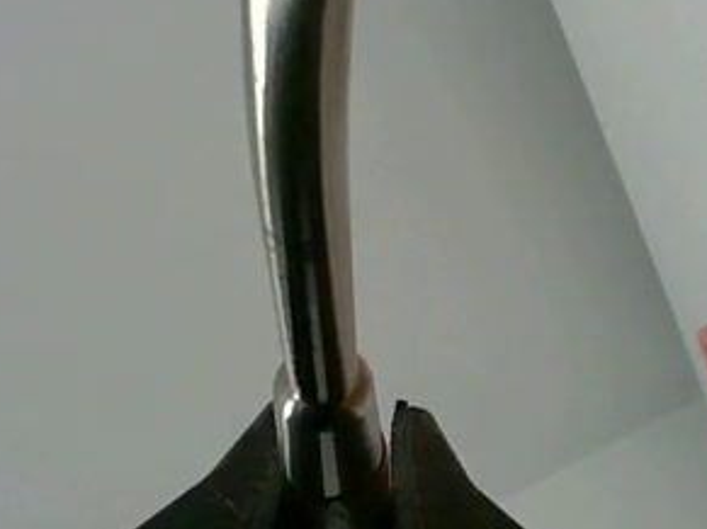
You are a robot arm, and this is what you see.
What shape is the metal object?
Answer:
long, slightly curved rod
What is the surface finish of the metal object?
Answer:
shiny and reflective
How far apart, point to point, are the spot at pixel (304,78) and point (210,501), in m? Answer in JSON.
Answer:
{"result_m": 0.046}
Nearer to camera: point (210,501), or point (603,421)? Answer in JSON.
Answer:
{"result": "point (210,501)"}
please estimate depth for point (540,518)
(in m) Answer in JSON.
Answer:
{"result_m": 0.874}
I want to know how far the spot at pixel (304,78) is from the camera. (in m) Answer in JSON.
Answer:
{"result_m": 0.080}
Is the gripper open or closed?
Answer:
closed around a metal object
